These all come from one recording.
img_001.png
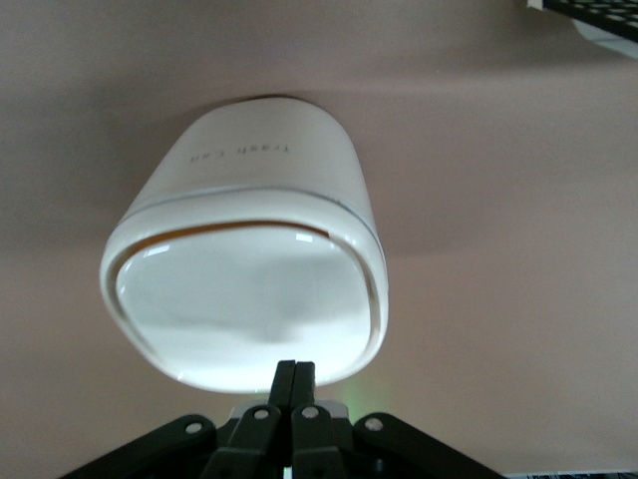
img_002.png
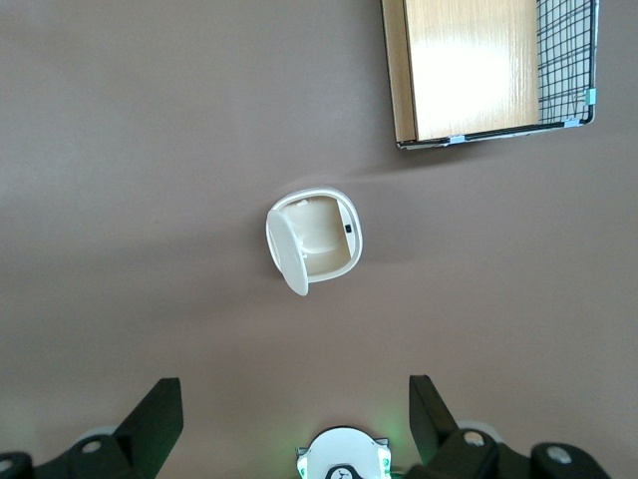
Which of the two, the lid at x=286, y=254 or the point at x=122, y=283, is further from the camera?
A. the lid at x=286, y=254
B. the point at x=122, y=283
B. the point at x=122, y=283
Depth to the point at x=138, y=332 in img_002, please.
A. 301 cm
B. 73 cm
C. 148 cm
B. 73 cm
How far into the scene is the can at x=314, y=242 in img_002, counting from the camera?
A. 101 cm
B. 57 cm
B. 57 cm
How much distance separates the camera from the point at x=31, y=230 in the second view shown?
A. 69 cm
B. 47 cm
A. 69 cm
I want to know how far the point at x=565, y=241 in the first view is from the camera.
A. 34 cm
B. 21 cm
A. 34 cm
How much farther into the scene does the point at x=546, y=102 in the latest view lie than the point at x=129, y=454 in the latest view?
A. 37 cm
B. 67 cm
A. 37 cm
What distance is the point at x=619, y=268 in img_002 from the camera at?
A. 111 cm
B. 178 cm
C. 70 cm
C. 70 cm
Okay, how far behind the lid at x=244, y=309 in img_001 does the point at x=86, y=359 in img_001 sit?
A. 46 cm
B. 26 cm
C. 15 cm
B. 26 cm
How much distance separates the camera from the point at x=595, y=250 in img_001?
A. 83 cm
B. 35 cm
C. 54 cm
B. 35 cm
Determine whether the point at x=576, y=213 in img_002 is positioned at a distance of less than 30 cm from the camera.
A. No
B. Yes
A. No
